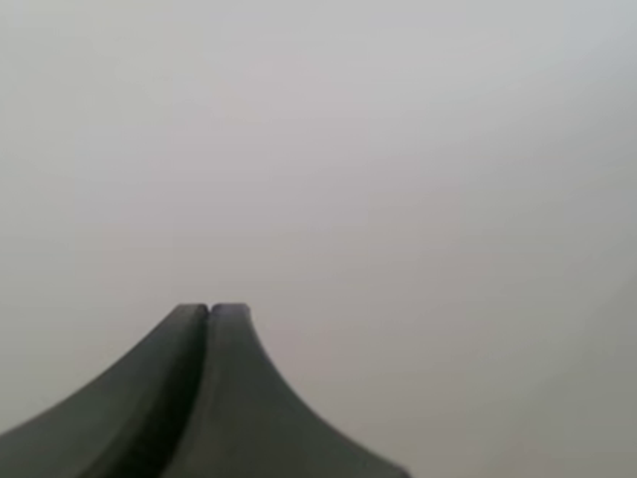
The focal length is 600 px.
viewer distance to the spot at pixel (3,9) ... 527 mm.
the spot at pixel (410,266) z-depth ... 547 mm.
the spot at pixel (575,31) z distance from camera ... 563 mm.
the spot at pixel (379,329) z distance from camera ... 544 mm.
distance camera to the spot at pixel (200,11) ... 539 mm.
